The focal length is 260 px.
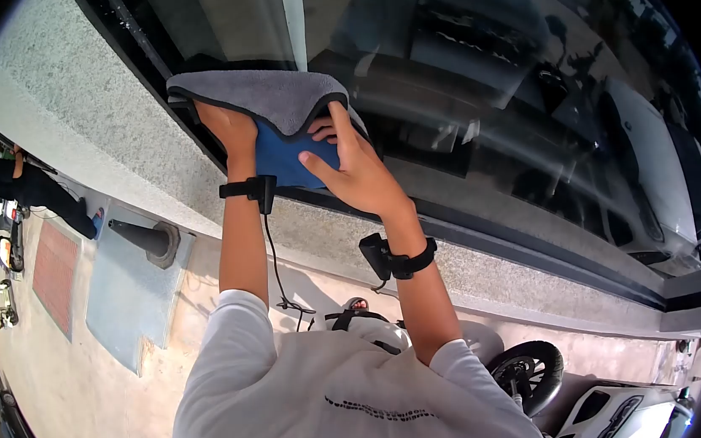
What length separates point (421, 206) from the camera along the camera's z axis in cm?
58.6

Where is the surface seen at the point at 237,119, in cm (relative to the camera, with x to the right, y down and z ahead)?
(-15.9, -14.5, 32.6)

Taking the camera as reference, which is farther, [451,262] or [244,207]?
[451,262]

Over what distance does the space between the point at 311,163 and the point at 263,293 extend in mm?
217

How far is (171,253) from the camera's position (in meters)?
1.415

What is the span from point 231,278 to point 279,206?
11.01 inches

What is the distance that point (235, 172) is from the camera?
1.257 ft

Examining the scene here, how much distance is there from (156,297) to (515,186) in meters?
2.432

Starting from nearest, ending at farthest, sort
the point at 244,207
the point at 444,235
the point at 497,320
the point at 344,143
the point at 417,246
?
the point at 344,143 → the point at 417,246 → the point at 244,207 → the point at 444,235 → the point at 497,320

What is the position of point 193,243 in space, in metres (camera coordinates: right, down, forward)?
(-1.059, 0.151, 1.522)

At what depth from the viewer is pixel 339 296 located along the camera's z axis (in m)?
1.410

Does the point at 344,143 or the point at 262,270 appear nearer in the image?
the point at 344,143

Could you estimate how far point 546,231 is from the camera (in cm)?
57.6

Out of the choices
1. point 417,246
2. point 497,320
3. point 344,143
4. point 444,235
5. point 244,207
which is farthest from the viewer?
point 497,320

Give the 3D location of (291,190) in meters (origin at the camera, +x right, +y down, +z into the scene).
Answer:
(-0.130, -0.064, 0.566)

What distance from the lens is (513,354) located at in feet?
3.726

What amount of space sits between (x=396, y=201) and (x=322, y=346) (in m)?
0.254

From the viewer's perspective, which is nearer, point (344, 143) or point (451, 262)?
point (344, 143)

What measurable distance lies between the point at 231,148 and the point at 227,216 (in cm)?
11.0

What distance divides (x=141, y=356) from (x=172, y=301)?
23.68 inches

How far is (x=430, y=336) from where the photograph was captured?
1.101ft

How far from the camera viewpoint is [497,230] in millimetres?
559

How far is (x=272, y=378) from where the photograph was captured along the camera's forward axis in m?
0.242
